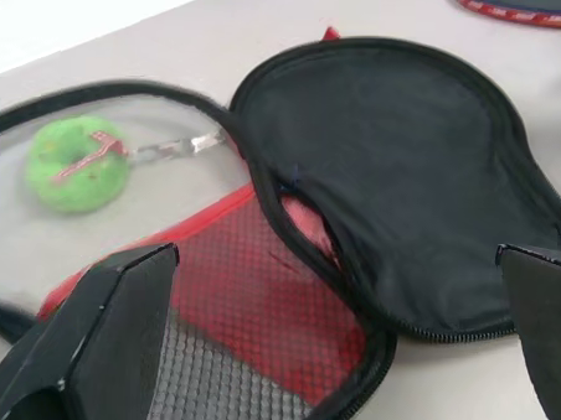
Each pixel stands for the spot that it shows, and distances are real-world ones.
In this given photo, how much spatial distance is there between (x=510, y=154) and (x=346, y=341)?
0.14m

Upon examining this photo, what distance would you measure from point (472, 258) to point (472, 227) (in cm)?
2.0

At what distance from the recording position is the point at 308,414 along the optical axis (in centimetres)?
16.9

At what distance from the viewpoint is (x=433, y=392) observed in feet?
0.57

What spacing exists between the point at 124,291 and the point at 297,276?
140 mm

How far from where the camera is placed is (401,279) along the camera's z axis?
19.7 cm

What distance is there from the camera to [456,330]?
181 millimetres

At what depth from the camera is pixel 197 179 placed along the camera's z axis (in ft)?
0.89

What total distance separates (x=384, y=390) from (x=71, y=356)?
0.461ft

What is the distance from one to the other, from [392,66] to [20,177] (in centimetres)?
24.5

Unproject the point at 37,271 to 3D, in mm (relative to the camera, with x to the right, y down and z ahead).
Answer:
(-112, 29, 229)

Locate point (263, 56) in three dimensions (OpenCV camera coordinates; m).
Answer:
(-0.012, -0.115, 0.371)

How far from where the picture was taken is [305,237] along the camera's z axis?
21.9cm

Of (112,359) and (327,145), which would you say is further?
(327,145)

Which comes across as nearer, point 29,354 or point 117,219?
point 29,354

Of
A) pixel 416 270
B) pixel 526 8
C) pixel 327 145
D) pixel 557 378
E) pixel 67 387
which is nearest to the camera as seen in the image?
pixel 67 387

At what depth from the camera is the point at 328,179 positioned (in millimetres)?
254

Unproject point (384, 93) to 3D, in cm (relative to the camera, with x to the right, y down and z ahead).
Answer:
(6.7, -7.5, 31.6)

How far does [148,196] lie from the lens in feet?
0.86

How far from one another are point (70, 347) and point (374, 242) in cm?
16.6

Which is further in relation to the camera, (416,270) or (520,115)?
(520,115)

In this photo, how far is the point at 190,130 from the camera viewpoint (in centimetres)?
30.1

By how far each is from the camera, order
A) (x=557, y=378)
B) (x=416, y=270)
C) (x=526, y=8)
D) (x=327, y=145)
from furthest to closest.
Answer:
(x=526, y=8) > (x=327, y=145) > (x=416, y=270) > (x=557, y=378)
